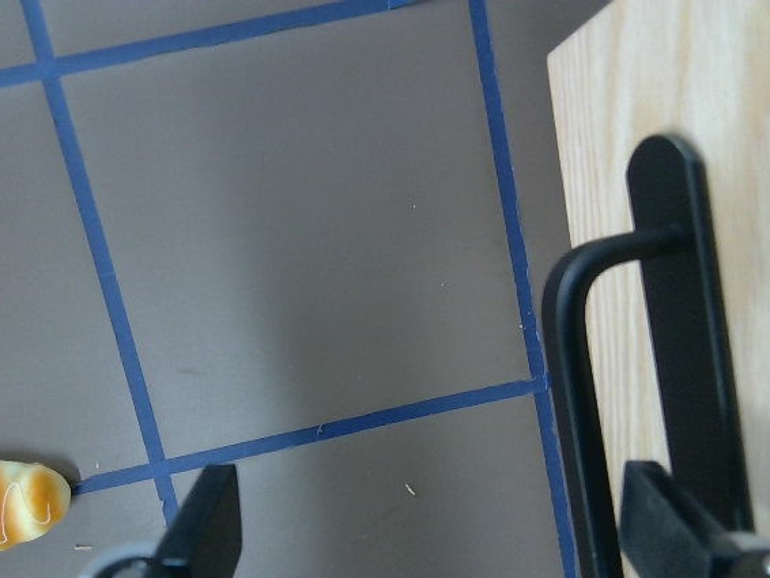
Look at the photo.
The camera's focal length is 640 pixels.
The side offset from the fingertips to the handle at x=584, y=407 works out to 1.3 inches to the right.
